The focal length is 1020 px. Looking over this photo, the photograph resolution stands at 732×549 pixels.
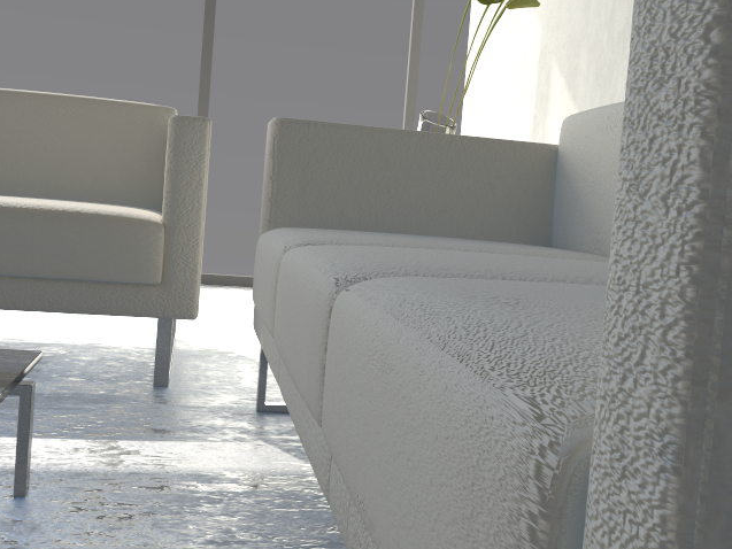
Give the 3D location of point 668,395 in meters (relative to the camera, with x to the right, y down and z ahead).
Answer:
(0.08, 0.03, 0.28)

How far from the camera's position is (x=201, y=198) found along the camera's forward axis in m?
2.22

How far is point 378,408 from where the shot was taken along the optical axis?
61 cm

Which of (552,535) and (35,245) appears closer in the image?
(552,535)

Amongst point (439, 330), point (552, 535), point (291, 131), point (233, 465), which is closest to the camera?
point (552, 535)

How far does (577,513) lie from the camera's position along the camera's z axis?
353mm

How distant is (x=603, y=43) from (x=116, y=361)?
1438 millimetres

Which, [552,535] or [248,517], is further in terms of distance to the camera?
[248,517]

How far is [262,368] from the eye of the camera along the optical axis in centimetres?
206

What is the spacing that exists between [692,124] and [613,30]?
230cm

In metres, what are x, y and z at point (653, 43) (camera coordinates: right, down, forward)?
(0.09, -0.07, 0.30)

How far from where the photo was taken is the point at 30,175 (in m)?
2.73

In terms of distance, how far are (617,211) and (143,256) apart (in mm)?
1956

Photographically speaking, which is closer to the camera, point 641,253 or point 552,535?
point 641,253

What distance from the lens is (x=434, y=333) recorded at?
55 centimetres

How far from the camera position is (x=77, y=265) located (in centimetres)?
218

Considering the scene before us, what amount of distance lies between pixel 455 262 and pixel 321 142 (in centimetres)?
101

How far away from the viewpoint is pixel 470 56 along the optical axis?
378 cm

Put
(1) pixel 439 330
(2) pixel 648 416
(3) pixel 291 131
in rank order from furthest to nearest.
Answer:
(3) pixel 291 131 > (1) pixel 439 330 > (2) pixel 648 416

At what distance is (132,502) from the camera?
142cm

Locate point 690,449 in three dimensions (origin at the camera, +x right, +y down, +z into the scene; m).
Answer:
(0.09, 0.05, 0.27)

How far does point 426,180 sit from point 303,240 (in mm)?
608

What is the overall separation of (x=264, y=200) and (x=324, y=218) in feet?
0.41
